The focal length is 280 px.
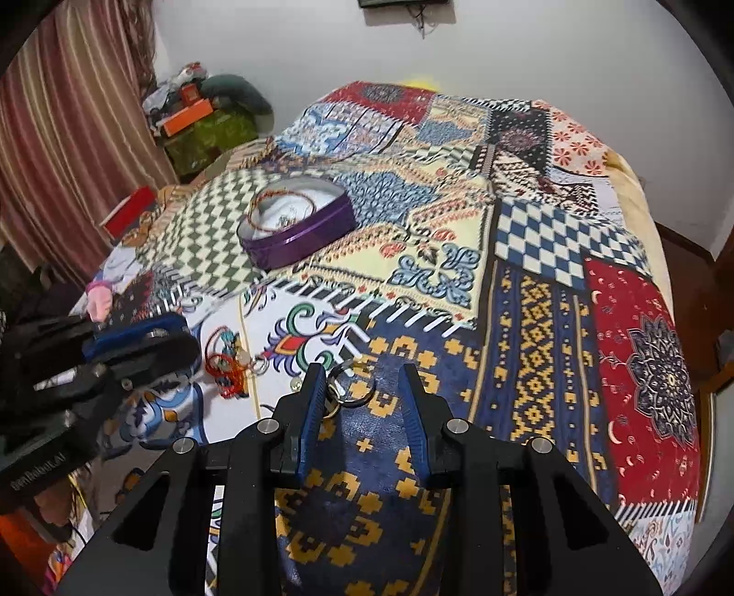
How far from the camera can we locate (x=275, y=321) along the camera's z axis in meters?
0.160

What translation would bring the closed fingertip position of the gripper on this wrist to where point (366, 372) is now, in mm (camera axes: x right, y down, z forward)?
(3, -4, 2)

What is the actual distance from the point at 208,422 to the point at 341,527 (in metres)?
0.080

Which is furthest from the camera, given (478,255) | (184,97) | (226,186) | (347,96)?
(184,97)

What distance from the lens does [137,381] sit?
0.086 metres

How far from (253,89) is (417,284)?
1689 mm

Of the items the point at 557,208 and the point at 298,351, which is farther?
the point at 557,208

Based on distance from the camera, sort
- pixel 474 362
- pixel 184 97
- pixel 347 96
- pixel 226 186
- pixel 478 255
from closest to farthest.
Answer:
pixel 474 362 → pixel 478 255 → pixel 226 186 → pixel 347 96 → pixel 184 97

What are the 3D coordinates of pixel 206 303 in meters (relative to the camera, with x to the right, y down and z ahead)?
(-0.128, 0.000, 0.216)

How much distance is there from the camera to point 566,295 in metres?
0.165

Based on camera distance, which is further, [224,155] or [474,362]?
[224,155]

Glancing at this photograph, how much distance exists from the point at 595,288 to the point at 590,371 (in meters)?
0.080

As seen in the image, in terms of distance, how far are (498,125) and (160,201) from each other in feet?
3.670

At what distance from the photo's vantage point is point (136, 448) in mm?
97

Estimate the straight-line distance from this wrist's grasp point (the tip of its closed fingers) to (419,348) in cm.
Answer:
3.3

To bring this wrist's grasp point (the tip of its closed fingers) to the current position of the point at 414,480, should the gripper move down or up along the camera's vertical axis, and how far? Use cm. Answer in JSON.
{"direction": "down", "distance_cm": 3.3}

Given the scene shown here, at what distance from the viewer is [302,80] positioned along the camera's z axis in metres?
1.164

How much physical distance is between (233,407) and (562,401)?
6.69 inches

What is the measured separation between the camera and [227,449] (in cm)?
7.0

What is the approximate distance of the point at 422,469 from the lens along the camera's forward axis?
0.068 meters

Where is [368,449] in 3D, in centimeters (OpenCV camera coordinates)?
(0.4, 6.0, 10.6)

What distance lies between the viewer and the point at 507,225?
0.197 metres

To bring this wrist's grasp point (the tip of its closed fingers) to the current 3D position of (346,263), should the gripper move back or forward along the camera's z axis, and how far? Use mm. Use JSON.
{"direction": "forward", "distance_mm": 49}

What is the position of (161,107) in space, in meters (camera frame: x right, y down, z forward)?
(-1.193, -1.191, 1.088)

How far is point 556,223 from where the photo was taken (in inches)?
7.93

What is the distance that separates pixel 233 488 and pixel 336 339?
0.325 feet

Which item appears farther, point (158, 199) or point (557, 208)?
point (158, 199)
